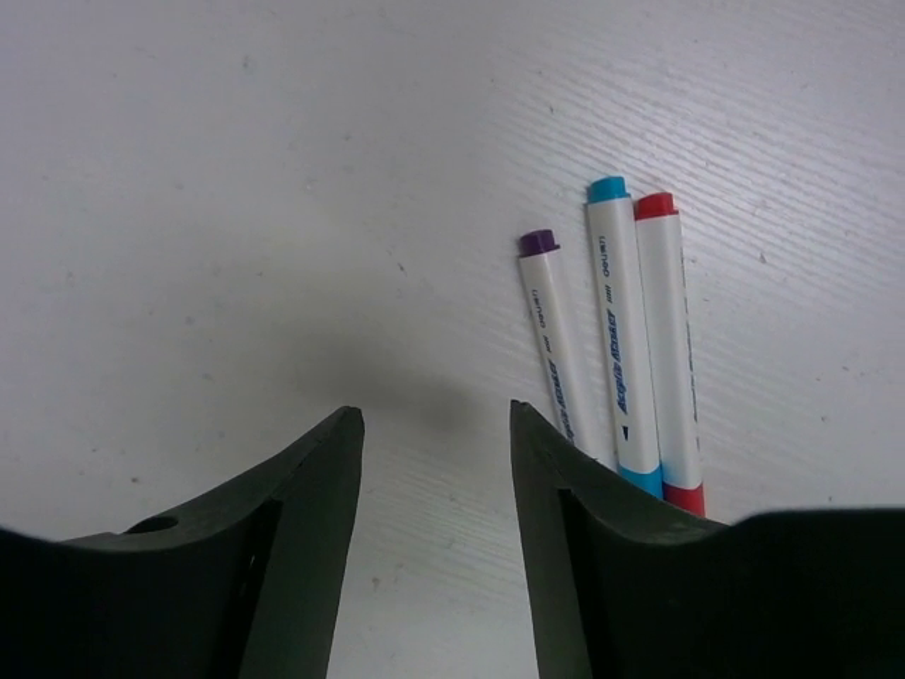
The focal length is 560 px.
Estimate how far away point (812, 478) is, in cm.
18.3
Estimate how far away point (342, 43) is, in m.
0.170
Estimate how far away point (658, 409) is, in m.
0.180
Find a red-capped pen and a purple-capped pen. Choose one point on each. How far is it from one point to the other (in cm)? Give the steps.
Red-capped pen: at (668, 340), depth ≈ 17.5 cm
Purple-capped pen: at (552, 347), depth ≈ 18.0 cm
Offset across the image ≈ 3.6 cm
Depth offset = 18.0 - 17.5 = 0.5 cm
Total distance = √(offset across the image² + depth offset²) = √(3.6² + 0.5²) = 3.6 cm
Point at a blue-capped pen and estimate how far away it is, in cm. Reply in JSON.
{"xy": [620, 326], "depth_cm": 17.7}
